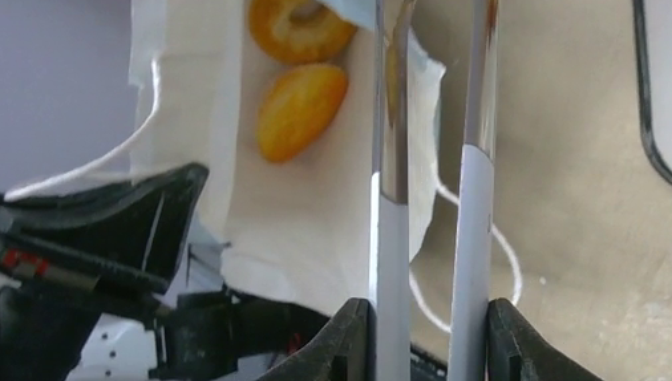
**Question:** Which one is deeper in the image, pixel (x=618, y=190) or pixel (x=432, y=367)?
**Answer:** Pixel (x=432, y=367).

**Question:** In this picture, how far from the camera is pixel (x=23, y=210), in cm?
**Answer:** 33.7 cm.

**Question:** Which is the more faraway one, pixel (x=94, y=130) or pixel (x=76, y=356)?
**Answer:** Pixel (x=94, y=130).

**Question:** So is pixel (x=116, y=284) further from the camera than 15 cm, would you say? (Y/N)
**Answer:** Y.

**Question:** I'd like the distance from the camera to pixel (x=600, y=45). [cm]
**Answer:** 34.8 cm.

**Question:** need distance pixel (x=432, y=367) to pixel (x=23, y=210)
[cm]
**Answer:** 31.4 cm.

